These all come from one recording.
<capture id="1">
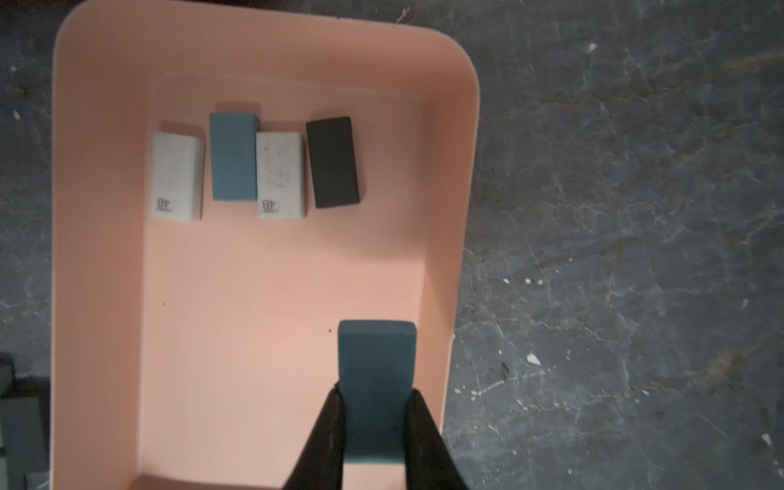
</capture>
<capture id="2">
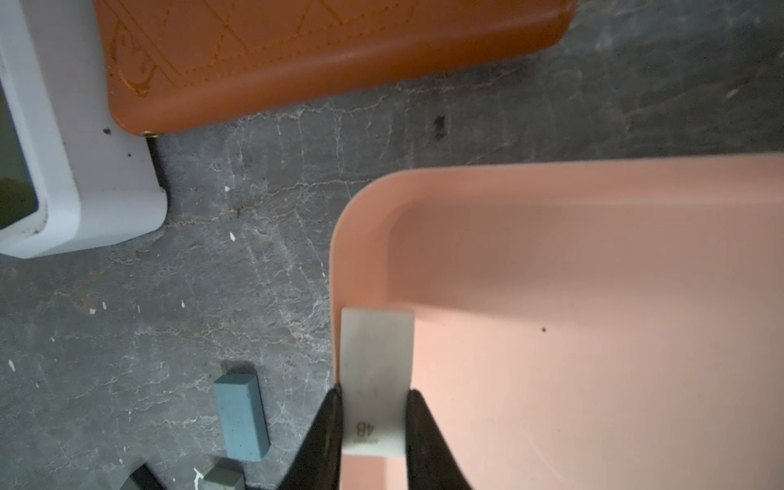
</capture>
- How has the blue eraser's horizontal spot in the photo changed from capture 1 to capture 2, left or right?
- left
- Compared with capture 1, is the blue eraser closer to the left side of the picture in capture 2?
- yes
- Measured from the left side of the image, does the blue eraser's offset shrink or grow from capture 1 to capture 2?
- shrink
